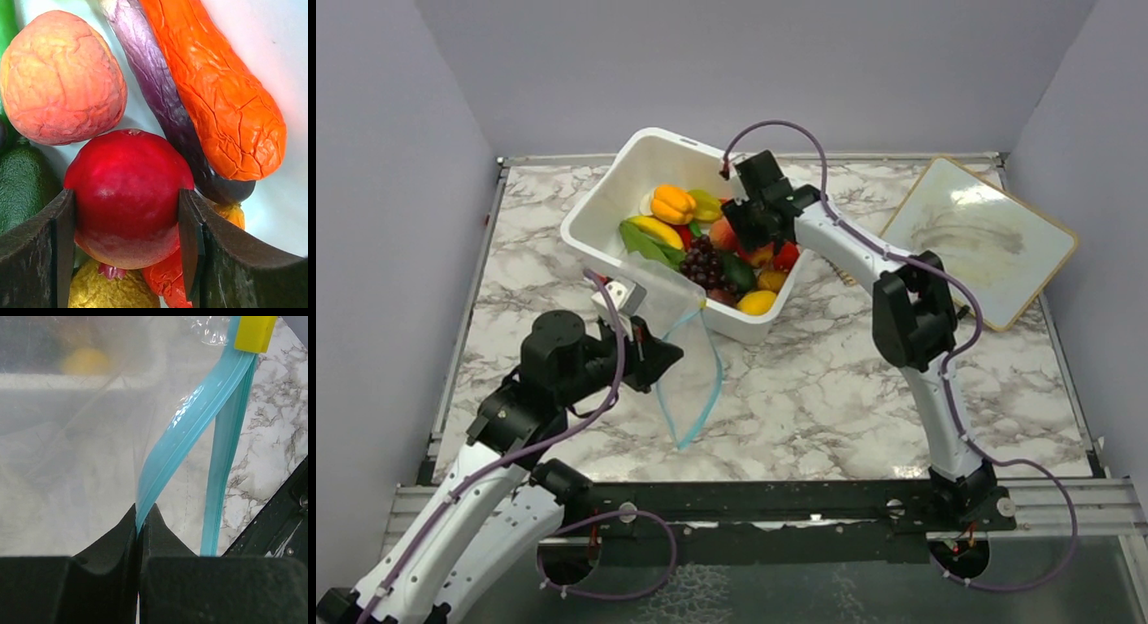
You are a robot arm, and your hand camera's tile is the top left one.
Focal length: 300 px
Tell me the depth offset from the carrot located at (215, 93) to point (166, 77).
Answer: 2.8 centimeters
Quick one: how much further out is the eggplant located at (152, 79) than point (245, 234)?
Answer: 7.4 centimeters
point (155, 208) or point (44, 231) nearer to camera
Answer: point (44, 231)
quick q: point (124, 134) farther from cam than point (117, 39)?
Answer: no
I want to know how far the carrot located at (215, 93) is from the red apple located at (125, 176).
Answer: 5.3 centimeters
